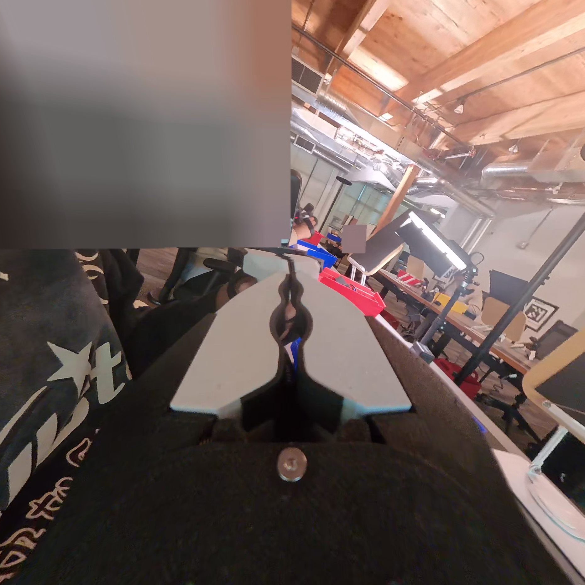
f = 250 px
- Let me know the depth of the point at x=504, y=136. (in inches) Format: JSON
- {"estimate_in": 140.1}
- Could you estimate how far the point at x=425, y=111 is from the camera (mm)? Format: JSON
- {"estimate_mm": 4389}
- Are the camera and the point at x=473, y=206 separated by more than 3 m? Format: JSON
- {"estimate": true}
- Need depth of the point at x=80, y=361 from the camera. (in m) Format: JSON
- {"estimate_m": 0.235}
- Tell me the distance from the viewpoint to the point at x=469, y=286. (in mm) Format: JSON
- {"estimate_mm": 936}
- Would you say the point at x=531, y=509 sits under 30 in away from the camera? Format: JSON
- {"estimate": true}
